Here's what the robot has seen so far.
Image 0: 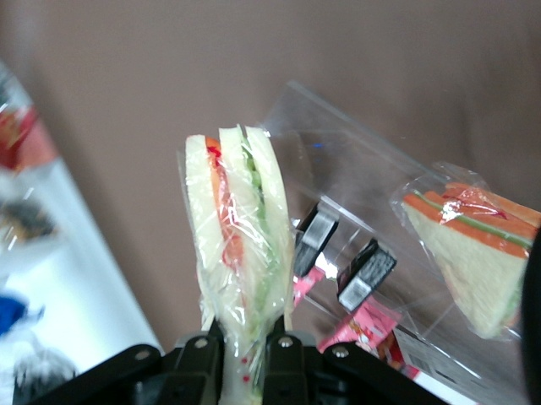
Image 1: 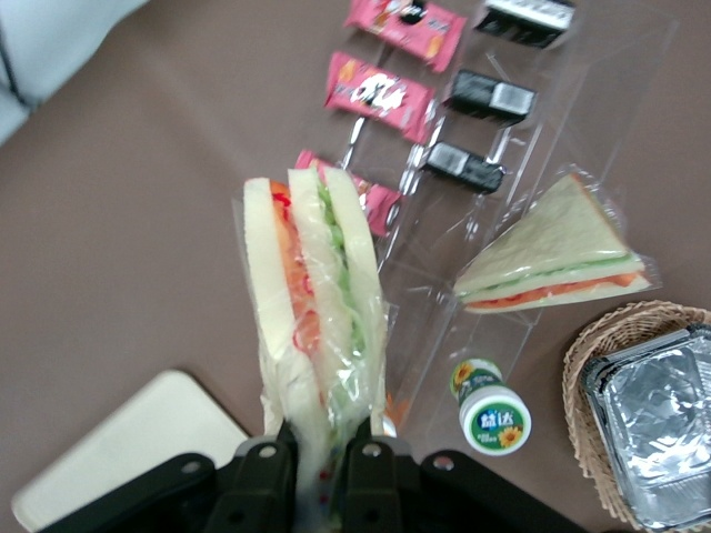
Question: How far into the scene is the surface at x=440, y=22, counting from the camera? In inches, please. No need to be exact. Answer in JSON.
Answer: {"estimate_in": 17}

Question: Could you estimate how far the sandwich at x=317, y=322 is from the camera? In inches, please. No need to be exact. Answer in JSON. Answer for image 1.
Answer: {"estimate_in": 5}

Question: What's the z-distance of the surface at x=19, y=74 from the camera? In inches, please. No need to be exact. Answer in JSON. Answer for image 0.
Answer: {"estimate_in": 20}

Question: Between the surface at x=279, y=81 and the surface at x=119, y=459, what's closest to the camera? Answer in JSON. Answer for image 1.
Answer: {"estimate": "surface at x=279, y=81"}

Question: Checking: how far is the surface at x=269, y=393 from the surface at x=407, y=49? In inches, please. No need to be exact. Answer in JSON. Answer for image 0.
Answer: {"estimate_in": 17}

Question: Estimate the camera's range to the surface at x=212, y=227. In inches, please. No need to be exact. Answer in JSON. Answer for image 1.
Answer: {"estimate_in": 22}

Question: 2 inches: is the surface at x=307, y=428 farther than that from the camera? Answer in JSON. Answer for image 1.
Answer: {"estimate": true}

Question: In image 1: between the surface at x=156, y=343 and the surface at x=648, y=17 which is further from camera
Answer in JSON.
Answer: {"estimate": "surface at x=156, y=343"}

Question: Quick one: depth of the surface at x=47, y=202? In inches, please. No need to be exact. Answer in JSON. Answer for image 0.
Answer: {"estimate_in": 20}

